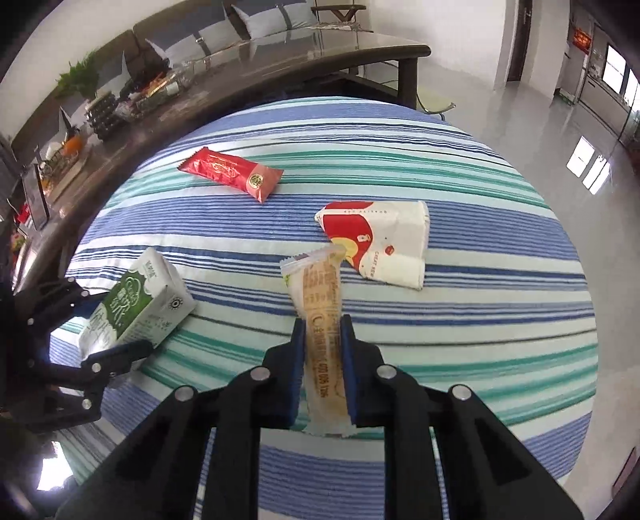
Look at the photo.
Input: Do you think point (192,269) or point (120,372) is closer to the camera?
Output: point (120,372)
Input: Estimate how far from the lens point (494,100) is. [cm] Roughly is fine.
Output: about 119 centimeters
Input: What depth does the camera see point (473,116) at (cm)? Roughly is fine.
Output: about 106 centimeters
